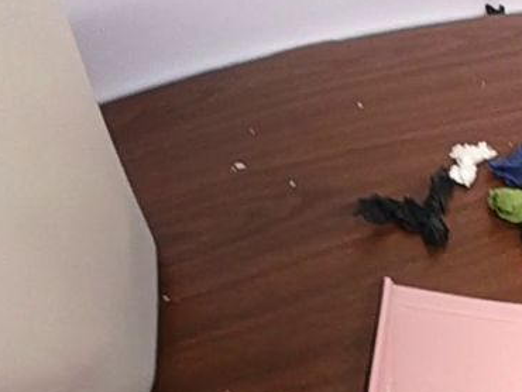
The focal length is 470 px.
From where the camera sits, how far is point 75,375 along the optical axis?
22.5cm

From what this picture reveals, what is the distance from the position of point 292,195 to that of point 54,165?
23.8 centimetres

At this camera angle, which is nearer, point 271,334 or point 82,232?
point 82,232

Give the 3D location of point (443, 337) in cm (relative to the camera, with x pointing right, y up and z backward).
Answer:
(12.1, -9.6, -29.3)

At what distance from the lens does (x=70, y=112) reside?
0.22 m

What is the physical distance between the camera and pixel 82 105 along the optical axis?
9.32 inches

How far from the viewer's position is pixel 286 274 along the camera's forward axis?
351 mm

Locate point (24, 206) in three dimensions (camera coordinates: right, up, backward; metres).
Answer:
(-0.092, -0.003, -0.171)

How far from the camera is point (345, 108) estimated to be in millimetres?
469

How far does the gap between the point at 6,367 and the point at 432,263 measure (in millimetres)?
288

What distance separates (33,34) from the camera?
0.18 meters

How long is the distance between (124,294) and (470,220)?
0.871 ft

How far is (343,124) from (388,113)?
0.05 m

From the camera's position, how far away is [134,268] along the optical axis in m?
0.30

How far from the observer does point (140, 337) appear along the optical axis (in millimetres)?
288

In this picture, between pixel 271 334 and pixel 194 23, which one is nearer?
pixel 271 334

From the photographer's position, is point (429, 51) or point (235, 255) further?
point (429, 51)
